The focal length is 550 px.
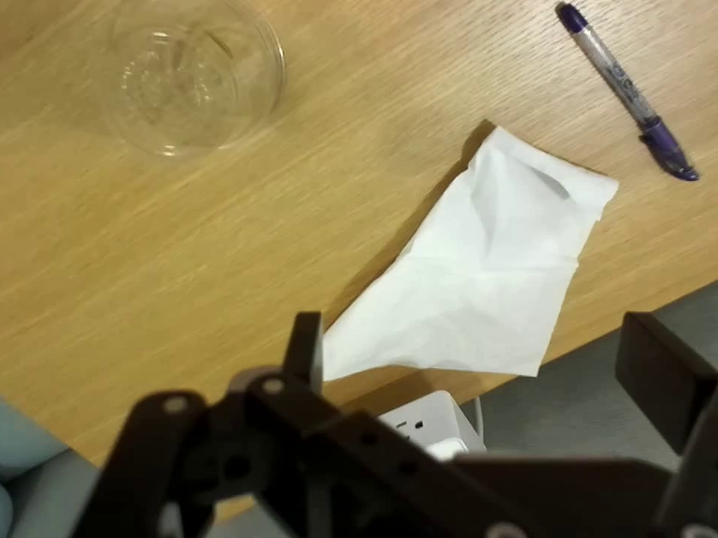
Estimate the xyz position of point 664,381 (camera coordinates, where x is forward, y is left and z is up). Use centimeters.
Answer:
(13.5, -7.6, -2.8)

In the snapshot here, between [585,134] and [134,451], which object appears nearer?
[134,451]

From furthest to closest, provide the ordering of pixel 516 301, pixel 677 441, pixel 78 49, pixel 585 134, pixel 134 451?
pixel 516 301 → pixel 585 134 → pixel 78 49 → pixel 677 441 → pixel 134 451

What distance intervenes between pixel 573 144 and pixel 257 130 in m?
0.192

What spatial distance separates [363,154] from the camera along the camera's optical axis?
0.332 m

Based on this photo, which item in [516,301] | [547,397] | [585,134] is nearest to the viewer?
[585,134]

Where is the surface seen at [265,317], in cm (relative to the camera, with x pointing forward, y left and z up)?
(39.0, 6.7, -3.4)

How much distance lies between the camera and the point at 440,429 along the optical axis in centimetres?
37.6

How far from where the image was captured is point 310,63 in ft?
0.995

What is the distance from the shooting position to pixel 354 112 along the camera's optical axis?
319 millimetres

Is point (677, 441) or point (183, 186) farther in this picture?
point (183, 186)

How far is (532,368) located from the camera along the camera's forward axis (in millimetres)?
401

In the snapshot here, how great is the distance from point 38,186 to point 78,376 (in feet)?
0.496

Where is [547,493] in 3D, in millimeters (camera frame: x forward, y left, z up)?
(87, -30, -36)

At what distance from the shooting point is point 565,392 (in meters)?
0.527

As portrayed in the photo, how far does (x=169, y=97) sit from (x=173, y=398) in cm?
24.4

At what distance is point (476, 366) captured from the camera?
0.401m

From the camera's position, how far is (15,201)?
33.5 centimetres

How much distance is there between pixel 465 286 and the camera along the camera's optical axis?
37.3 cm

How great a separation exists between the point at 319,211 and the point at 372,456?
27.3 cm

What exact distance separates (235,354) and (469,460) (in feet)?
1.083

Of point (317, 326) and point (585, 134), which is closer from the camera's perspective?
point (317, 326)

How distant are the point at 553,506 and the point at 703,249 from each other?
14.58 inches
